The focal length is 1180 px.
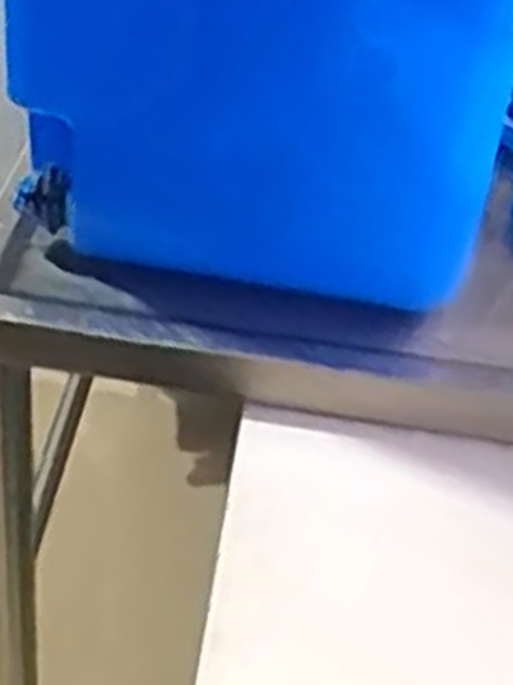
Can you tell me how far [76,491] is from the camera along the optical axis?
6.239 feet

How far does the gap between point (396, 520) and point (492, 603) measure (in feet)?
0.25

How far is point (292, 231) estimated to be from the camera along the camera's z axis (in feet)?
2.62

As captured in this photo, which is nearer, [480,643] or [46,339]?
[480,643]

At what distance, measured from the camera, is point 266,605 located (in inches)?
27.14

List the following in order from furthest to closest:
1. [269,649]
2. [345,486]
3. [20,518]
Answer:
[20,518] → [345,486] → [269,649]

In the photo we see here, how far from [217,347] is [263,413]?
0.06 m

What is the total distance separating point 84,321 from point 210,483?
1135 mm

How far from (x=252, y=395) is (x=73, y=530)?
1.10 m

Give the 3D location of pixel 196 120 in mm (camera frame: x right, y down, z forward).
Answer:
(-39, -144, 758)

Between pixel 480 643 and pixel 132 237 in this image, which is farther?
pixel 132 237

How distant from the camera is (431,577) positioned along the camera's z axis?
28.51 inches

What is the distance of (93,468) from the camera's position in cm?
192.1

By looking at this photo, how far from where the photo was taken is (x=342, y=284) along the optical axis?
826 mm

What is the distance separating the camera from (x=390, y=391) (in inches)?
31.63

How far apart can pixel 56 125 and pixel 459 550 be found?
376 millimetres

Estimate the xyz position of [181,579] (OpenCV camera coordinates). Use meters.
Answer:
(-0.113, 0.351, 1.787)

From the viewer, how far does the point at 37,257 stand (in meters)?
0.87

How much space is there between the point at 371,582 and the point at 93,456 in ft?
4.25

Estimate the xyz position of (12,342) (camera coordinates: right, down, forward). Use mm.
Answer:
(-168, 0, 809)

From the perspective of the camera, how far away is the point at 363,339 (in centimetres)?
82.5

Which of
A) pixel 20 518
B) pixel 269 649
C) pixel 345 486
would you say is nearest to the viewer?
pixel 269 649

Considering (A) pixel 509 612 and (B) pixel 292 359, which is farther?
(B) pixel 292 359
